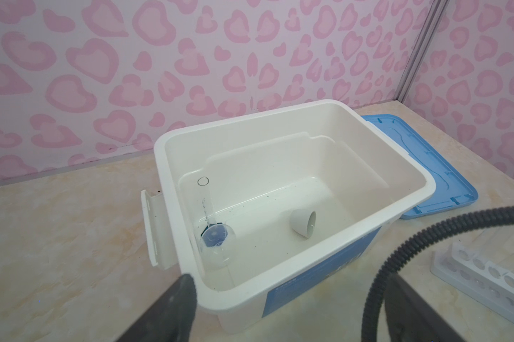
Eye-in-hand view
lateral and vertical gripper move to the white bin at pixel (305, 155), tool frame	Right by 4 cm, down by 14 cm
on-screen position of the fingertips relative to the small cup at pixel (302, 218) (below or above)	Below
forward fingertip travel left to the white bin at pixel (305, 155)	37 cm
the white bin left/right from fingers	Right by 4 cm
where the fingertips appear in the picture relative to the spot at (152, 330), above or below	Above
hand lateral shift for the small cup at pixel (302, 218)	Right by 3 cm
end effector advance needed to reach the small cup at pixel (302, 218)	28 cm
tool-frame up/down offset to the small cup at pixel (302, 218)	Down by 21 cm
